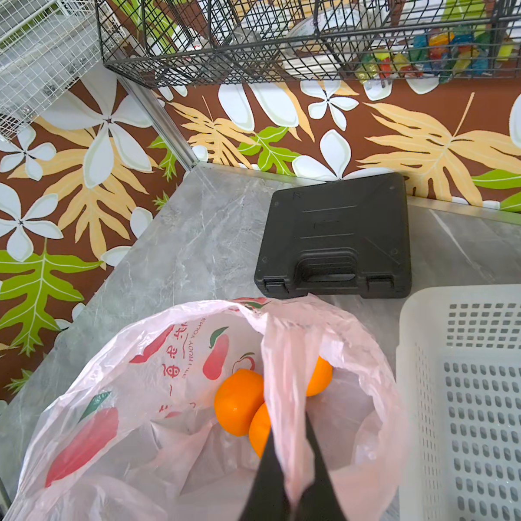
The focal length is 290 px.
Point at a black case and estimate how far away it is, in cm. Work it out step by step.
Pixel: (334, 241)
Endpoints: (263, 236), (408, 235)
Size in the image = sqrt((408 - 263)^2 + (236 - 235)^2) = 145 px
Physical size ≈ 22.6 cm
Distance from the camera = focal length * physical size / size in the image = 290 * 22.6 / 145 = 45.2 cm
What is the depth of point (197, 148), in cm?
80.5
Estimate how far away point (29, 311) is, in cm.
63.4
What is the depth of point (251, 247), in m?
0.584
